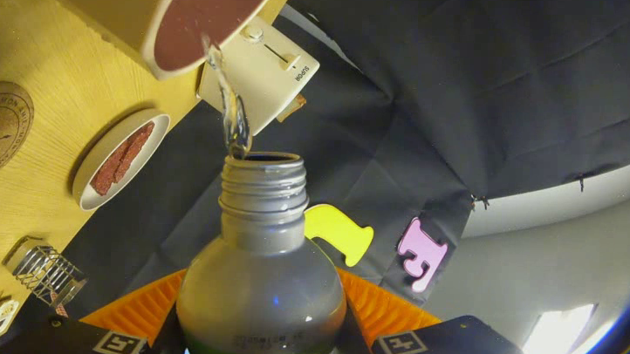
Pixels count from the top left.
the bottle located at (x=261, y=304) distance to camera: 8 cm.
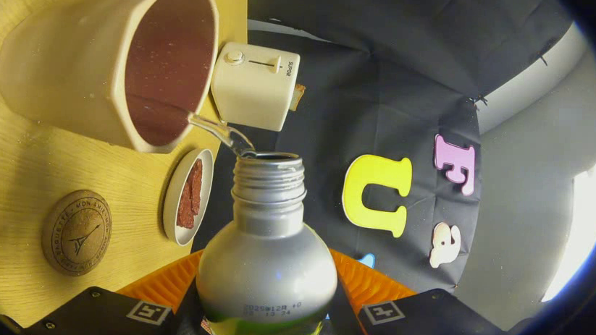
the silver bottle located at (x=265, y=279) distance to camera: 8 cm.
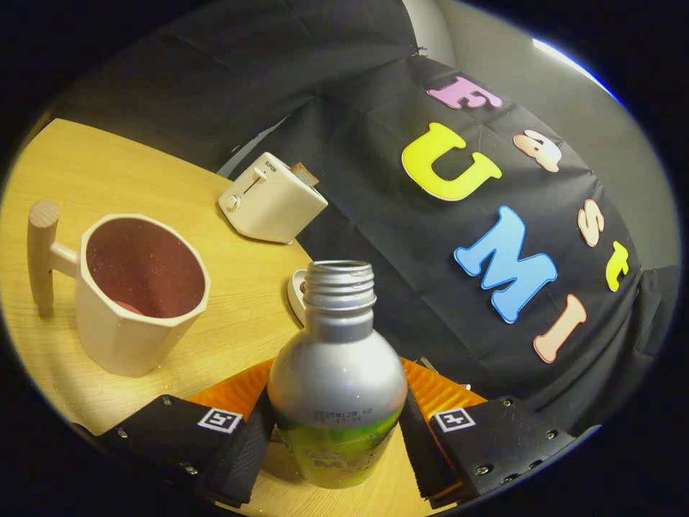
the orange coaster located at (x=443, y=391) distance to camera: 9 cm.
